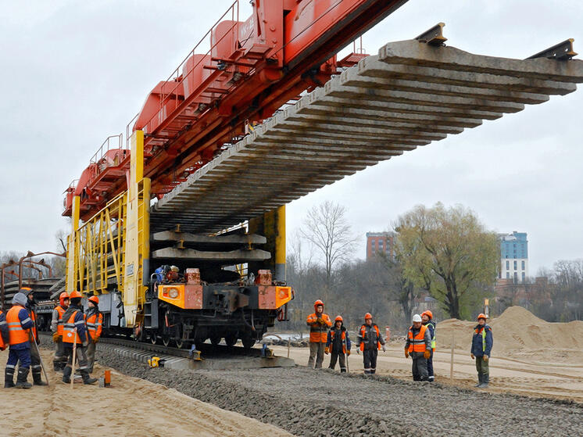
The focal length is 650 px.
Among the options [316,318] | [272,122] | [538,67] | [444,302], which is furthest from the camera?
[444,302]

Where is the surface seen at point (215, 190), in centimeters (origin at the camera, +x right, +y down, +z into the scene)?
(-136, -50, 1161)

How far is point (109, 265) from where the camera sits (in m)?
15.9

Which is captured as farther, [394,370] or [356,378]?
[394,370]

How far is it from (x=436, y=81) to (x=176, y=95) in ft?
29.0

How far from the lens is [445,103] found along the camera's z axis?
314 inches

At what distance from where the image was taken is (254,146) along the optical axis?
9500mm

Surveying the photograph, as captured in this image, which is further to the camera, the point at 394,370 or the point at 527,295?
the point at 527,295

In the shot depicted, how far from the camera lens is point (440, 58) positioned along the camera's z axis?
6910mm

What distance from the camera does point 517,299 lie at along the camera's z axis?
243 feet

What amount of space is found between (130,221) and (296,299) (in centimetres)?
4478

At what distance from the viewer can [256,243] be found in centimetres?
1343

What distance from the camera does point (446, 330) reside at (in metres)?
31.9

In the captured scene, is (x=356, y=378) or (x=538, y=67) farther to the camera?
(x=356, y=378)

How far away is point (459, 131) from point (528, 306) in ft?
196

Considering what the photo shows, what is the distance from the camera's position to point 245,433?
693 centimetres

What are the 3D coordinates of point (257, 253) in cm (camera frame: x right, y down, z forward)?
(-70, 73, 1341)

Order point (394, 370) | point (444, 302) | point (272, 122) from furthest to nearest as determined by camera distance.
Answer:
1. point (444, 302)
2. point (394, 370)
3. point (272, 122)

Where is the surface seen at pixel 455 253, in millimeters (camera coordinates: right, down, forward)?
(10644, 2286, 42156)

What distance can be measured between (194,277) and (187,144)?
4.22 metres

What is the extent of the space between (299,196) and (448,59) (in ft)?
18.4

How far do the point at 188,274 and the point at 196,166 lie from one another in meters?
4.79

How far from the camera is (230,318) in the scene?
40.4 feet
